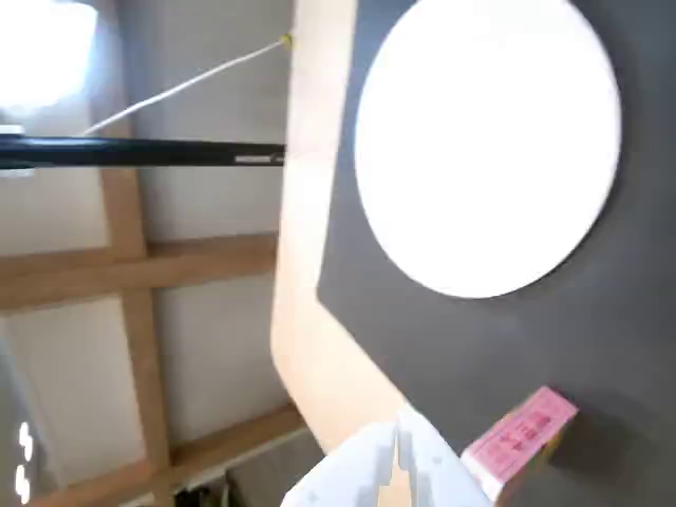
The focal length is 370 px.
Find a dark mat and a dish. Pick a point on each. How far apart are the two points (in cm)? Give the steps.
Dark mat: at (592, 348), depth ≈ 18.9 cm
Dish: at (485, 143), depth ≈ 21.4 cm
Difference in the image plane ≈ 12.2 cm
Depth difference = 21.4 - 18.9 = 2.5 cm
Total distance = sqrt(difference in the image plane^2 + depth difference^2) = sqrt(12.2^2 + 2.5^2) = 12.5 cm
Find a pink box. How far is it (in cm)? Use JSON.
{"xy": [519, 440], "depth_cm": 18.3}
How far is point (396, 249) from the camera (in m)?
0.28
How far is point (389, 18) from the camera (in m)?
0.26
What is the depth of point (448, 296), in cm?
25.9
